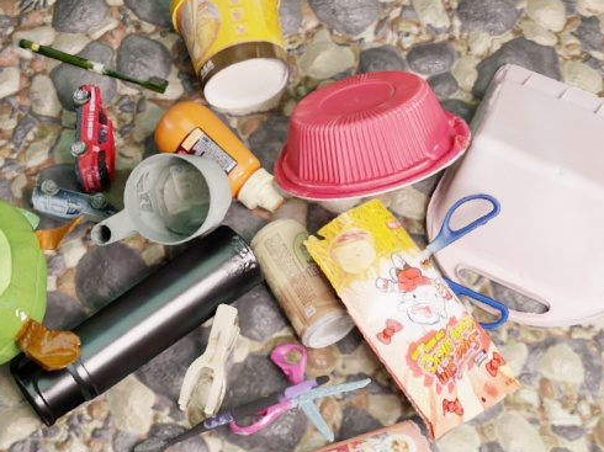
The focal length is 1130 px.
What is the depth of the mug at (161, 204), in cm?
108.0
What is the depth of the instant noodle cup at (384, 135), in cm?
109.2
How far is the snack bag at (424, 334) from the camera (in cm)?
99.7
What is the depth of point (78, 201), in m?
1.123
